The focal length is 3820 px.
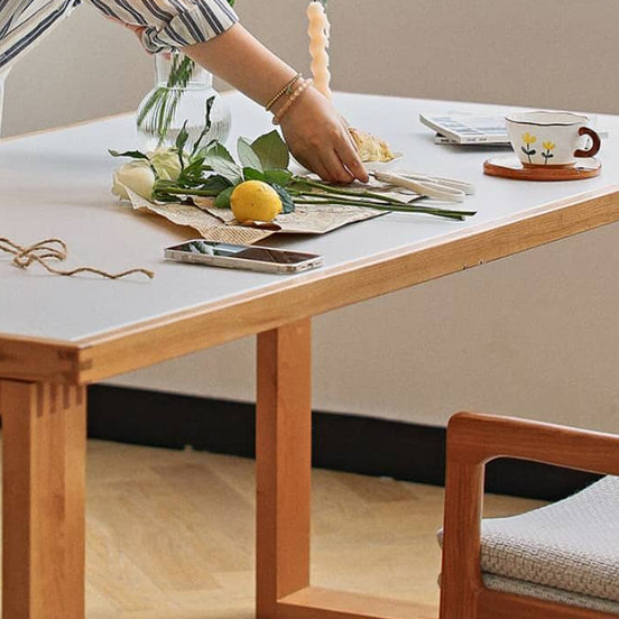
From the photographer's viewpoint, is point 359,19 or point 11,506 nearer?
point 11,506

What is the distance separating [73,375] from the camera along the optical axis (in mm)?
3064

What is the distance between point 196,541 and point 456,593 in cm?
289

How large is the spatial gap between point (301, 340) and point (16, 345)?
2783mm

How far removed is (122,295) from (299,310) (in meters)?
0.20

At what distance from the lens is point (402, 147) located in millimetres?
4978

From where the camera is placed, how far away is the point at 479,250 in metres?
3.99

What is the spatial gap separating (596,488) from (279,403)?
1.64 m

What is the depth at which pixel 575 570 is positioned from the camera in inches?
144

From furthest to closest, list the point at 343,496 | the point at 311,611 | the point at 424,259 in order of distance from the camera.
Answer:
the point at 343,496 > the point at 311,611 > the point at 424,259

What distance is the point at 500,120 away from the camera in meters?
5.22

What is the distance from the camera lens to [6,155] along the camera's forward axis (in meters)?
4.82

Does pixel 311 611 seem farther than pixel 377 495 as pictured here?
No

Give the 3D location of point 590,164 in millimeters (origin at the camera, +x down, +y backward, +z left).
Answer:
(-176, -4662, -341)

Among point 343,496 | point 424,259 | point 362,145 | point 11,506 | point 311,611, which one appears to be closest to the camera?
point 11,506

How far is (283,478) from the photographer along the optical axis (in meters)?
5.86

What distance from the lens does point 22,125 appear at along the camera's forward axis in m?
7.91

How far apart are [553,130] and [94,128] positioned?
970 mm

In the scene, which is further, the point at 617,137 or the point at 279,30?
the point at 279,30

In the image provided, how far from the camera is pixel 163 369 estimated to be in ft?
25.4

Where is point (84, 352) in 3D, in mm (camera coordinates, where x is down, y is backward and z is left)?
(35, -3061, 180)

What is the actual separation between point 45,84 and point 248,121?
8.52 ft

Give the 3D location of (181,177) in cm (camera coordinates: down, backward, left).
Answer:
(-15, -430, 14)
